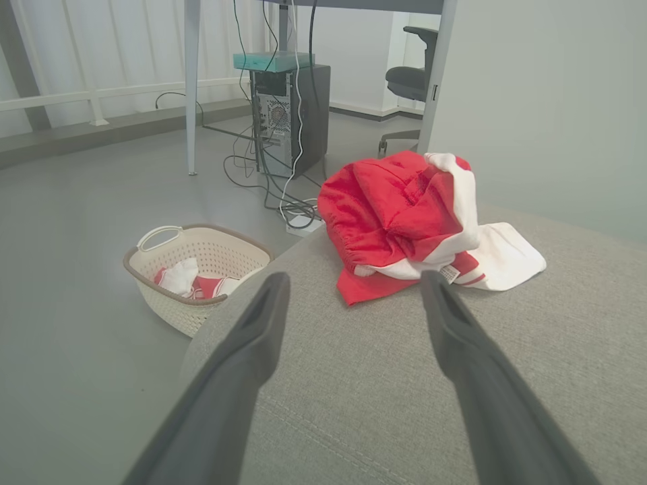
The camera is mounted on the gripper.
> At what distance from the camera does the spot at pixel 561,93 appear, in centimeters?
65.9 cm
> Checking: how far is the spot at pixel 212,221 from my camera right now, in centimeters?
130.2 cm
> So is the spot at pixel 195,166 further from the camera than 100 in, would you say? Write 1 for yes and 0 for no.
0
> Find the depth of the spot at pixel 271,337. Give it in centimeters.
8.4 cm
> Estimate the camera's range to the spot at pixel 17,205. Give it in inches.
54.1 in
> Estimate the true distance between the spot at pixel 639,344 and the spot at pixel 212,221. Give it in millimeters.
1267 mm
